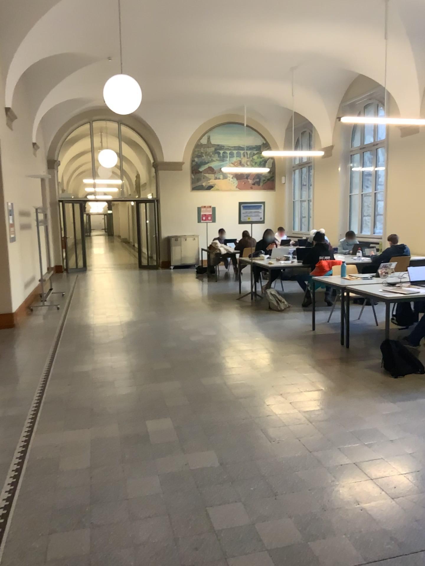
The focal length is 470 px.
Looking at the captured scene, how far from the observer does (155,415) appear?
12.1 feet

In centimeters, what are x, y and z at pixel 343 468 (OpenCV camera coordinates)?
(80, 116, 286)

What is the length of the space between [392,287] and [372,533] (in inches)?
117

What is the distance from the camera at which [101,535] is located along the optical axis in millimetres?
2307

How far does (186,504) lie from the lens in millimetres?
2537

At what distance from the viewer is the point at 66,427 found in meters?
3.51

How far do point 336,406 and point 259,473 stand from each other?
1212mm

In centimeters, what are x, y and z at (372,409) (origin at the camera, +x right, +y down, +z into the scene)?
(127, 105, 373)

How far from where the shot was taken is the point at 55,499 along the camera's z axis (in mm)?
2607

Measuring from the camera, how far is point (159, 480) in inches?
109

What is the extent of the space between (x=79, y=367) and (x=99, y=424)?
1390 mm

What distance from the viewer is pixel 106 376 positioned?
458cm

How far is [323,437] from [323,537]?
1037mm

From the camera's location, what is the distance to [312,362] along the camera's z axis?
16.0 feet

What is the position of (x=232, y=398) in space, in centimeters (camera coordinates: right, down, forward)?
(18, 103, 401)

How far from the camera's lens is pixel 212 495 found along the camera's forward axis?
2609 millimetres
